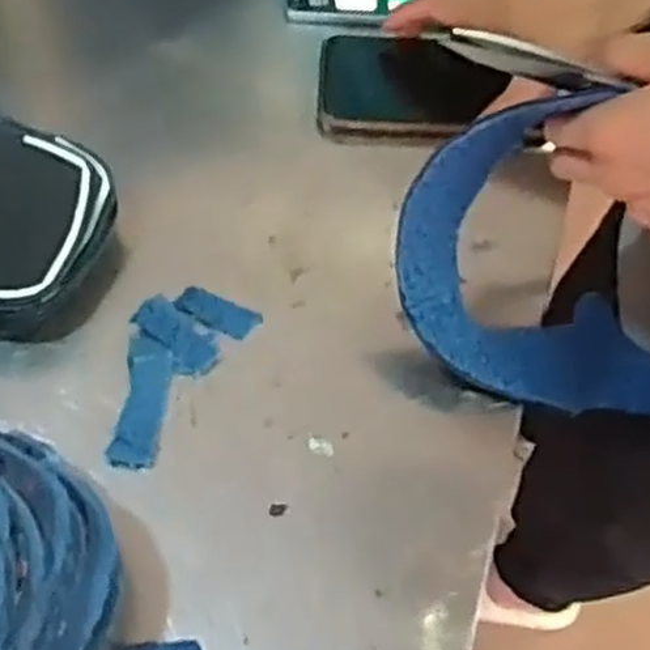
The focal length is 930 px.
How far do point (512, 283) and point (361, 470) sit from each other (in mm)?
224

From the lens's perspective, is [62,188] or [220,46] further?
[220,46]

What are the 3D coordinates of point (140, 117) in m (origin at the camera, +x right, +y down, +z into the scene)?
(-0.126, -0.142, 0.619)

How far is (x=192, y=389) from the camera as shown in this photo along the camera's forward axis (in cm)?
51.3

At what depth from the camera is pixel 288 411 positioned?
0.515 m

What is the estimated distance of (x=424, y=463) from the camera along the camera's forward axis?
505 mm

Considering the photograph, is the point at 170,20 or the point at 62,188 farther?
the point at 170,20

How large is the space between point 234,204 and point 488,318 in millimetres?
206

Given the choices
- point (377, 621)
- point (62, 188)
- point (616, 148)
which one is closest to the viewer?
point (616, 148)

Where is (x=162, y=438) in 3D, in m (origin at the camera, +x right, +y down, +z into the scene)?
(-0.088, 0.062, 0.497)

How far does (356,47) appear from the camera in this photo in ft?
2.115

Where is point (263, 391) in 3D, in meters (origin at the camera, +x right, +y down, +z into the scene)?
(-0.035, 0.037, 0.520)

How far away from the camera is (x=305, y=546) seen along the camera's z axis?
48.0 centimetres

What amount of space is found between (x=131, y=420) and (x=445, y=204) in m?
0.201

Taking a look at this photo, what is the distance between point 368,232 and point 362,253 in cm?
1.5

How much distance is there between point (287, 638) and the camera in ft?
1.503

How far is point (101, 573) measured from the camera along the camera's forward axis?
0.409m

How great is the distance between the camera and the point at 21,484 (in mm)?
390

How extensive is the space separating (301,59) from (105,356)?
0.256 metres

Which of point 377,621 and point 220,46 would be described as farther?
point 220,46

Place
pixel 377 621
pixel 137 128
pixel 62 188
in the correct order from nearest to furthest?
pixel 377 621 < pixel 62 188 < pixel 137 128

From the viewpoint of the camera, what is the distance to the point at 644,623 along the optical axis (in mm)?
1373

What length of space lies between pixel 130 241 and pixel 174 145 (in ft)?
0.275
